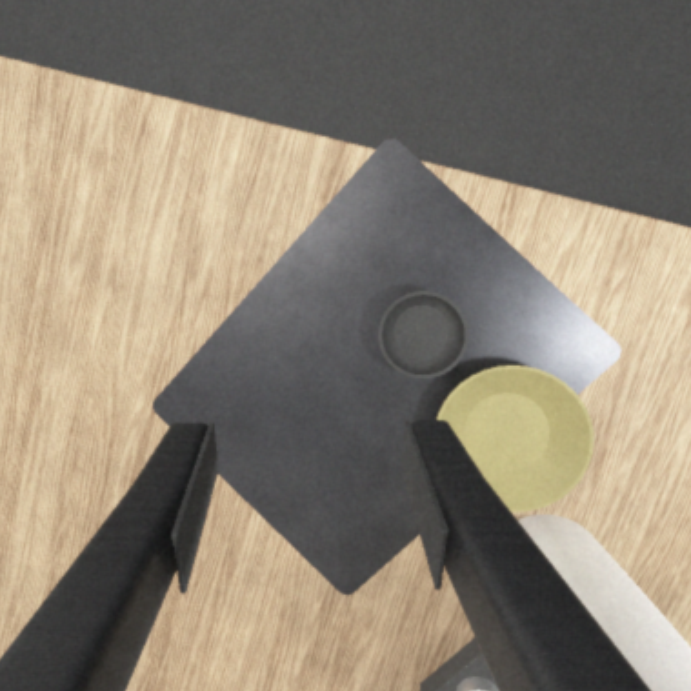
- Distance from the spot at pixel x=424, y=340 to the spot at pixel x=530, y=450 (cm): 14.6
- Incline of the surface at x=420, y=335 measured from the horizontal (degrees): 0
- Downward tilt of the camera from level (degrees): 79
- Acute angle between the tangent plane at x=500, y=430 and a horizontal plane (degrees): 0
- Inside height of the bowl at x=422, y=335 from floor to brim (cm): 1.7
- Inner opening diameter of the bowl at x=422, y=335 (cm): 7.5
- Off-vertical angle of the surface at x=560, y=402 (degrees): 51
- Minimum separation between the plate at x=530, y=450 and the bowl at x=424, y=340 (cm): 1.5
